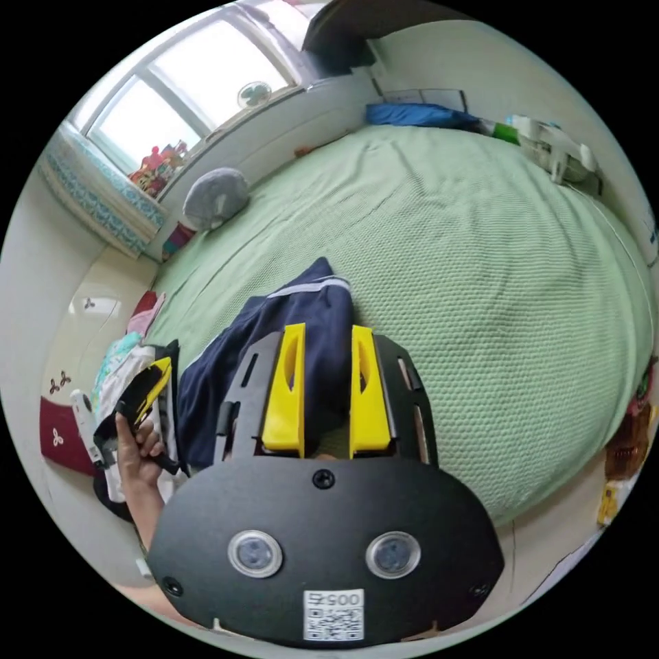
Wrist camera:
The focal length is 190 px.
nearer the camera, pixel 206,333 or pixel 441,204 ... pixel 441,204
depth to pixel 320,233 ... 36 cm
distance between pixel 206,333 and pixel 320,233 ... 36 cm
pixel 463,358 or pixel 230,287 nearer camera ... pixel 463,358
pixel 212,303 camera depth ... 46 cm
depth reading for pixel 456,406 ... 15 cm
